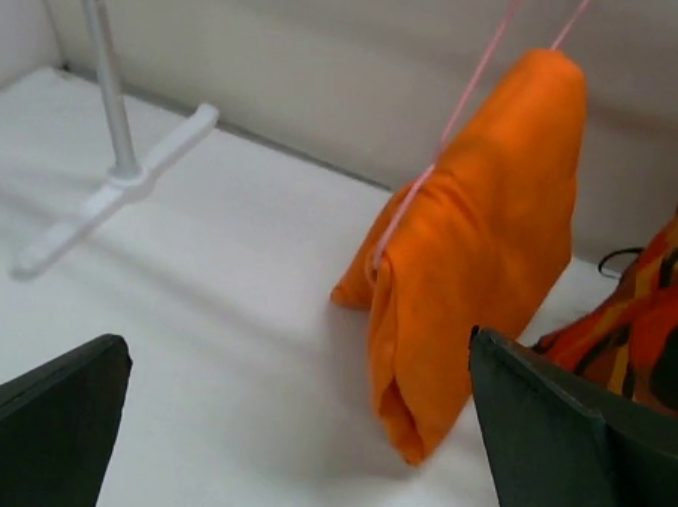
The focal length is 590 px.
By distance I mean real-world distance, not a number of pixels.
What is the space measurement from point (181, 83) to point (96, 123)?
0.142 metres

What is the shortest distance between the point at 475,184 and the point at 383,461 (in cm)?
27.4

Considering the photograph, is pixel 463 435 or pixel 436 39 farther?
pixel 436 39

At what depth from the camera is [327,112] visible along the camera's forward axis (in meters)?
0.814

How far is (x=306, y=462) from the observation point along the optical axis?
536 millimetres

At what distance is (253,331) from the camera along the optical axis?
0.634m

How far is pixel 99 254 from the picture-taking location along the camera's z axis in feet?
2.283

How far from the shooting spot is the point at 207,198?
776mm

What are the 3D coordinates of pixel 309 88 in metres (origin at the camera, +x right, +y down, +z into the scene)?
(-0.041, -0.222, 0.802)

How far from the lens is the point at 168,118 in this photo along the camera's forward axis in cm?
89.7

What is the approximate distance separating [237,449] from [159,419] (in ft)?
0.269

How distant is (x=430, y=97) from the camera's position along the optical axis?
72.7 cm

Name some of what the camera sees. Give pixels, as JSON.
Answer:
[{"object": "pink wire", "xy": [491, 53]}]

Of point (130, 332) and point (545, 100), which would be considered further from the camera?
point (130, 332)

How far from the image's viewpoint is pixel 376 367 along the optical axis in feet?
1.366

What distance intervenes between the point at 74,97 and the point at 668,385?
0.896m

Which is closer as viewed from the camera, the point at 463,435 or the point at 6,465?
the point at 6,465

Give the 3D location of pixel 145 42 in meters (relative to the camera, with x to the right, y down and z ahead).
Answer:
(-0.292, -0.319, 0.887)
